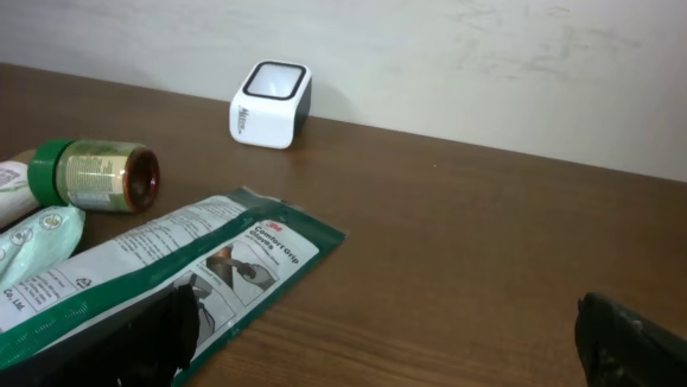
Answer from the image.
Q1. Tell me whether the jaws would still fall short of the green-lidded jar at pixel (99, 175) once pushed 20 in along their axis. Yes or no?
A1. No

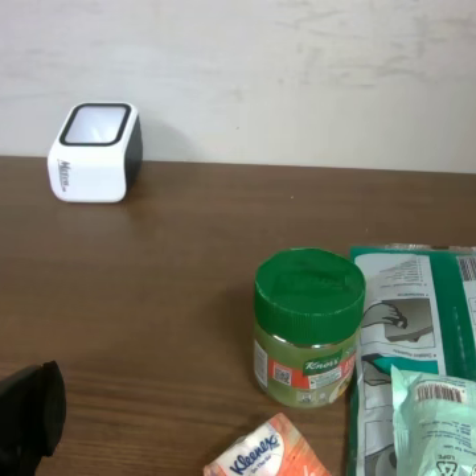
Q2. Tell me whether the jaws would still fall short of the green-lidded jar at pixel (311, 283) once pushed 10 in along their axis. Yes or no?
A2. No

